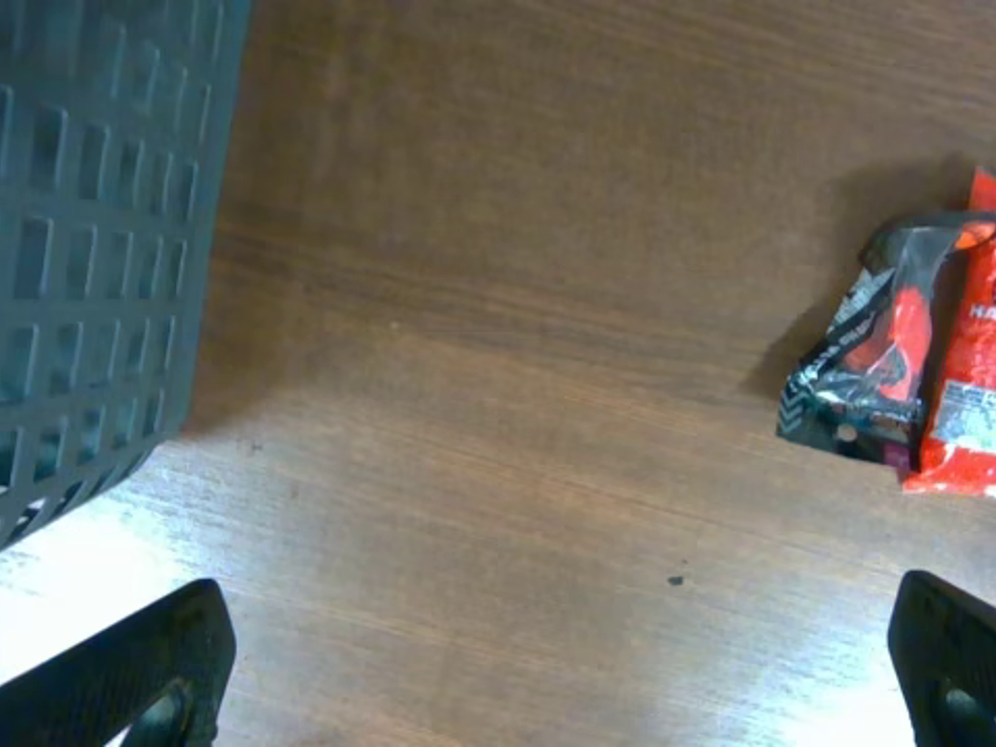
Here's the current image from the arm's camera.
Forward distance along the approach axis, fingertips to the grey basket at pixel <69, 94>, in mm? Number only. 172
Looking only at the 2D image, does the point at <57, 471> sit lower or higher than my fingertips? higher
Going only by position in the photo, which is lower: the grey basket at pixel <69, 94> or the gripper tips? the gripper tips
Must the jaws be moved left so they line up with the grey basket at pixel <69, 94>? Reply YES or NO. YES
